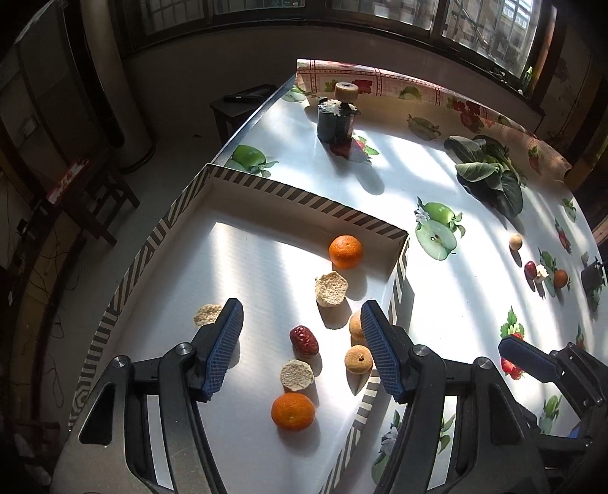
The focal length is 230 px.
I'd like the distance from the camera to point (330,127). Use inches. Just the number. 12.0
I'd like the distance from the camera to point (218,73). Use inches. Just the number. 41.3
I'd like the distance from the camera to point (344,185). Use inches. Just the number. 11.2
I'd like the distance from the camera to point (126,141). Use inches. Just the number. 47.3
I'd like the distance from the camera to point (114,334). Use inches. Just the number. 6.1
